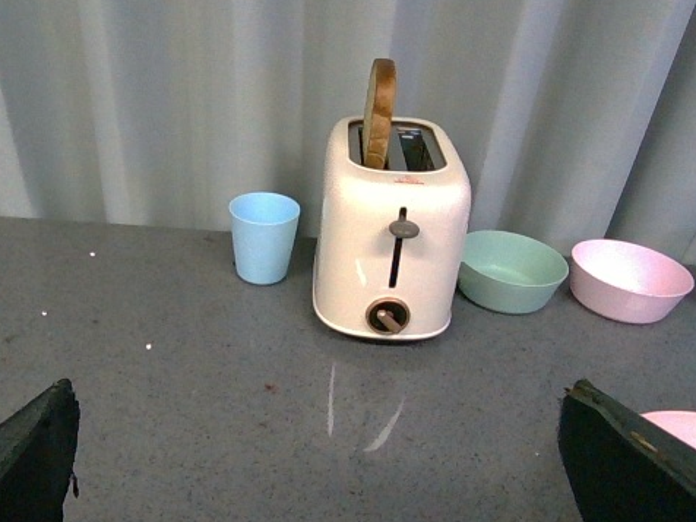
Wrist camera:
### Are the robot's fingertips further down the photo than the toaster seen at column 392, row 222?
Yes.

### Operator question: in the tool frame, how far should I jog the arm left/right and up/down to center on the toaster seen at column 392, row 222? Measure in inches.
Right by 3.8 inches; down by 5.1 inches.

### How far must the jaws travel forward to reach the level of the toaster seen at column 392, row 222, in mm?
359 millimetres.

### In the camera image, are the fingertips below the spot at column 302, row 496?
No.

